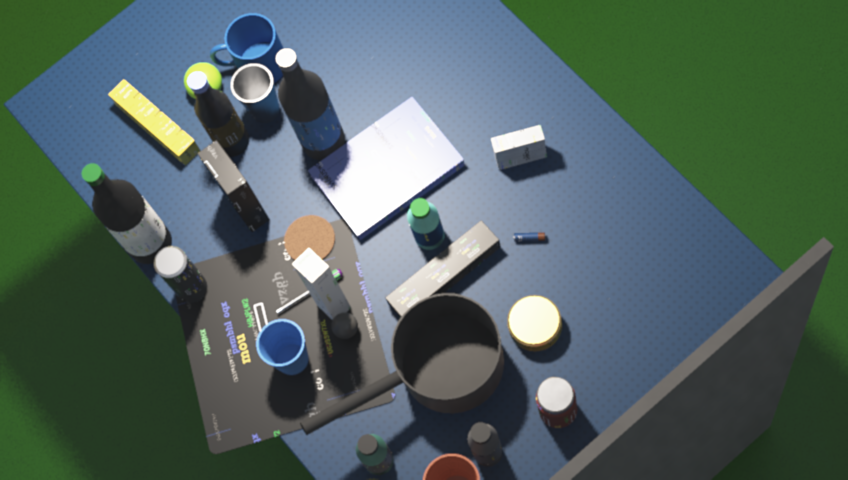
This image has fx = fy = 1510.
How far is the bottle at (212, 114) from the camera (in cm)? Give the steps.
Actual size ≈ 5.7 cm
Opposite edges: (201, 122), (231, 104)
Size in pixels = √((231 − 201)² + (122 − 104)²) = 35 px
Distance from the camera = focal length × actual size / size in pixels = 1510 × 5.7 / 35 = 245.9 cm
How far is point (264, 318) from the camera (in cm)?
247.8
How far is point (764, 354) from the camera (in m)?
2.452
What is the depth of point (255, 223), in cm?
251.8
